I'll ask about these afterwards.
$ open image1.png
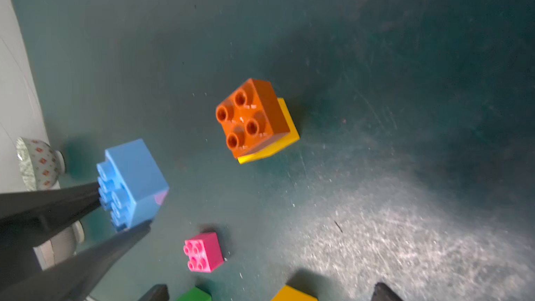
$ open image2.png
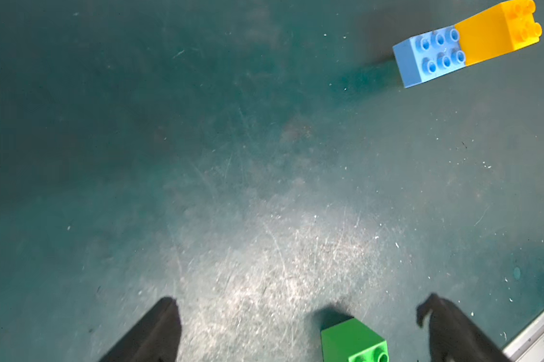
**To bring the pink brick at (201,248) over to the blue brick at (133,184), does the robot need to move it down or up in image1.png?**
Up.

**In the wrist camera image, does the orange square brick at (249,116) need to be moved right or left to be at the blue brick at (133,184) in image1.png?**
Left.

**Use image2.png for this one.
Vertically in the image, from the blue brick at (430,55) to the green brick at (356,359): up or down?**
Down.

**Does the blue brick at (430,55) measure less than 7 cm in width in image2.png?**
Yes.

